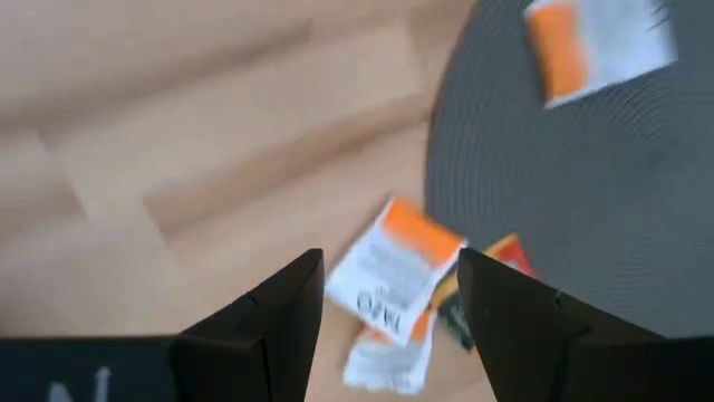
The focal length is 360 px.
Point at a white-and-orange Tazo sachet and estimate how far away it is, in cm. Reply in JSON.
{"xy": [397, 261], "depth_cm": 23.4}
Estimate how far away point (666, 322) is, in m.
0.313
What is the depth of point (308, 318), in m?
0.086
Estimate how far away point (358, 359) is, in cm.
25.4
